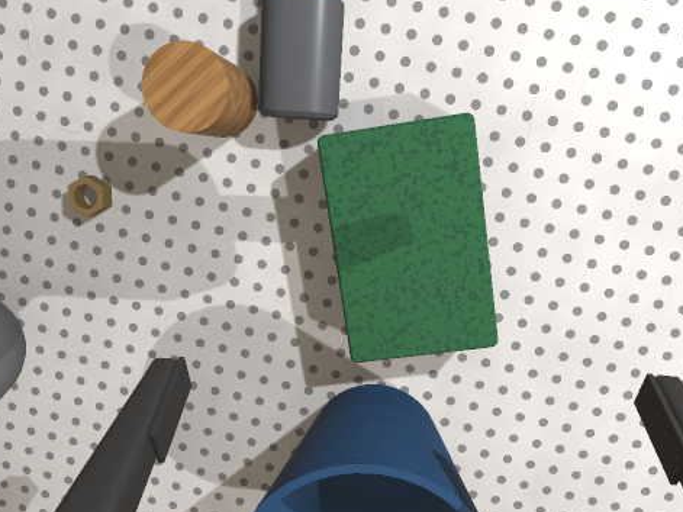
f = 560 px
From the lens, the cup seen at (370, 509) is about 26.5 cm away.
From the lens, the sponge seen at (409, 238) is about 21.8 cm away.
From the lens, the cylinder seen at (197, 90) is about 20.4 cm away.
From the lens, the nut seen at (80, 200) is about 25.8 cm away.
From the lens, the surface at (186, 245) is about 26.2 cm away.
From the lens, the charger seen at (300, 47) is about 21.7 cm away.
